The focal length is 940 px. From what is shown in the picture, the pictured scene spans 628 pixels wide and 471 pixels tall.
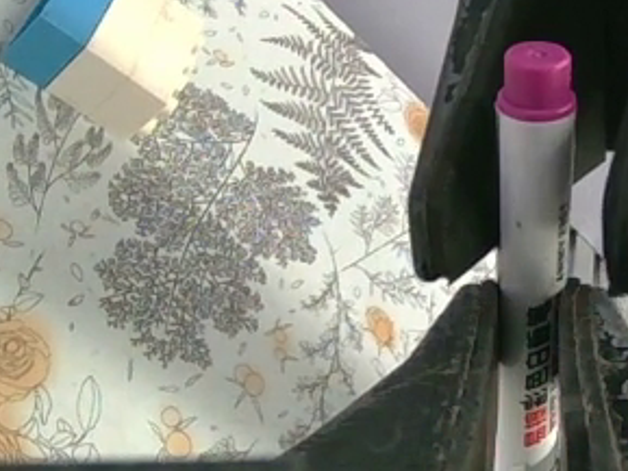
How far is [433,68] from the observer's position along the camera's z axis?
2.058 feet

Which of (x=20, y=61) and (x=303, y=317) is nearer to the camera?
(x=20, y=61)

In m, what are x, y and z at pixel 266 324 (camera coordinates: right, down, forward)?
(-0.019, 0.039, 0.432)

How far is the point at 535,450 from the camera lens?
0.431ft

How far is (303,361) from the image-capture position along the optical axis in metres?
0.435

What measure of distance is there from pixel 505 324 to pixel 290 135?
15.37 inches

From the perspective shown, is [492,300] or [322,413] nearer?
[492,300]

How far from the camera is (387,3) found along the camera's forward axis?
2.011ft

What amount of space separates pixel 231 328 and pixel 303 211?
0.298ft

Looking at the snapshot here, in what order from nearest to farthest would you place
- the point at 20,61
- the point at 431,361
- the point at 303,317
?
the point at 431,361, the point at 20,61, the point at 303,317

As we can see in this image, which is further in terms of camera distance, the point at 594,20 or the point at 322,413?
the point at 322,413

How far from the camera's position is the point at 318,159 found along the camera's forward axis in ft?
1.691

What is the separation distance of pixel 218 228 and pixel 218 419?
3.61 inches

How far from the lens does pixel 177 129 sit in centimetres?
45.7

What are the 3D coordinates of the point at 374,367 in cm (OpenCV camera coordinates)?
(3.1, 6.4, 46.3)

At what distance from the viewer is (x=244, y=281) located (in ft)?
1.429

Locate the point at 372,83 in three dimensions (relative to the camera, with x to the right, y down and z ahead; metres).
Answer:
(0.037, -0.095, 0.592)

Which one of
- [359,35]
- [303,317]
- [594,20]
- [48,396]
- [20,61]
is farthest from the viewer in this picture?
[359,35]

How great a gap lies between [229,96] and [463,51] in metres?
0.367

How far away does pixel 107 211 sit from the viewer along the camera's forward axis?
16.02 inches

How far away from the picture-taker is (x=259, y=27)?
0.541m

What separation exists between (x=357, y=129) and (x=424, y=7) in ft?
0.362
